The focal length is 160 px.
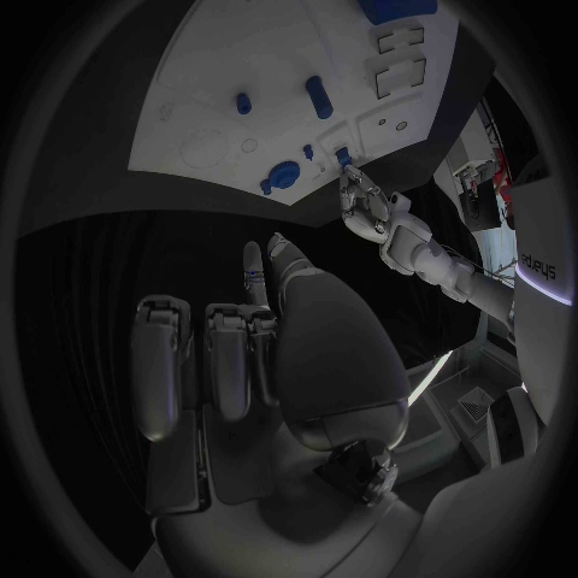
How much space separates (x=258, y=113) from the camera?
5.29 inches

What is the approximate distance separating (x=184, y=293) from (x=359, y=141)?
0.82 meters

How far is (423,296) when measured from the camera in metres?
0.92

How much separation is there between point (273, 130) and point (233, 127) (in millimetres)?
51

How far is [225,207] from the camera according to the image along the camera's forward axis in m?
0.35

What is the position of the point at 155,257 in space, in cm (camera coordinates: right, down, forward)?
(-64.1, -12.6, 64.6)

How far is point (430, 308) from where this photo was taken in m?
0.92

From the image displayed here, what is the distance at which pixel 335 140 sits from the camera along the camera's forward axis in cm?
21.4

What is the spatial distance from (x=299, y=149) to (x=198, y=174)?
166 millimetres

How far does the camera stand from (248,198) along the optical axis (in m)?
0.35

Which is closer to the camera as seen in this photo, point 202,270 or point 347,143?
point 347,143

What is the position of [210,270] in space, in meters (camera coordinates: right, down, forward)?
(-0.385, -0.075, 0.778)

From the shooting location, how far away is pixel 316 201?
49.8 cm

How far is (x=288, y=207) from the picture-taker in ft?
1.61

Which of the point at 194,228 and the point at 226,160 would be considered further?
the point at 194,228

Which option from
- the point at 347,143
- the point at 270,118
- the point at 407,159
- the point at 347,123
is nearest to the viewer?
the point at 270,118

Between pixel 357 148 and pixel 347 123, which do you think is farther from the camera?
pixel 357 148

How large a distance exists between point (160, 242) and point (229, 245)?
372mm

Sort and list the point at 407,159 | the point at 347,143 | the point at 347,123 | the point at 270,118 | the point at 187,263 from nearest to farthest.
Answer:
the point at 270,118, the point at 347,123, the point at 347,143, the point at 407,159, the point at 187,263

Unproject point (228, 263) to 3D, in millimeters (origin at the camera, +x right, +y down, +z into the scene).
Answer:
(-304, -110, 832)

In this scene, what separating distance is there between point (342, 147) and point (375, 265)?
939 millimetres

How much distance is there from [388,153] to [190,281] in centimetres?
86.2

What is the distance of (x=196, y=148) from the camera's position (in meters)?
0.16
